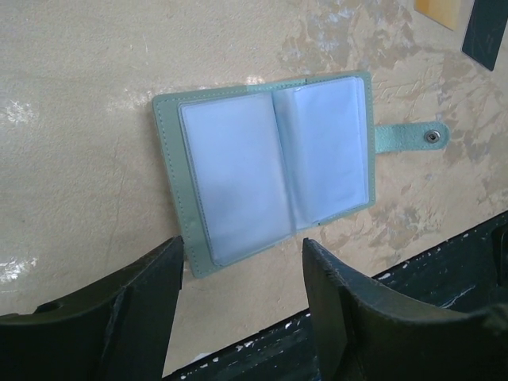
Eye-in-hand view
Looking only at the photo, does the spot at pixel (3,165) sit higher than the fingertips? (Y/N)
Y.
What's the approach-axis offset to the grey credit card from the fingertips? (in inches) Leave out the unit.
8.9
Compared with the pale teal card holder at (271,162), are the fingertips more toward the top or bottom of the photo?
Bottom.
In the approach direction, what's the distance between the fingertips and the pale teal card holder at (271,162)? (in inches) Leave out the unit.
2.5
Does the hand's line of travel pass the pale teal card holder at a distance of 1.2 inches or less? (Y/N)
Y.
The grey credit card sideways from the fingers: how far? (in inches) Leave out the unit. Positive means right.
8.7
